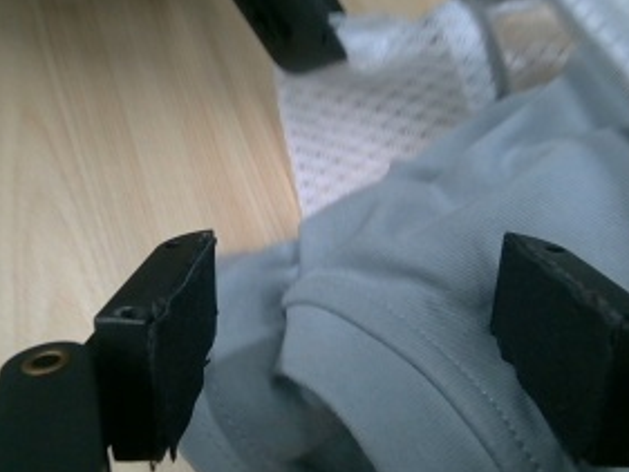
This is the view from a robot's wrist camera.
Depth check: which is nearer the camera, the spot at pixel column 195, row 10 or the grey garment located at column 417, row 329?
grey garment located at column 417, row 329

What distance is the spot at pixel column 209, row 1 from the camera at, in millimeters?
220

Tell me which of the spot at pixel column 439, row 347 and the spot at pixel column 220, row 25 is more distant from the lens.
spot at pixel column 220, row 25

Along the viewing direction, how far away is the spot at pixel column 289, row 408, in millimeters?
97

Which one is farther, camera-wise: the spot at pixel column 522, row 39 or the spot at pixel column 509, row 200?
spot at pixel column 522, row 39

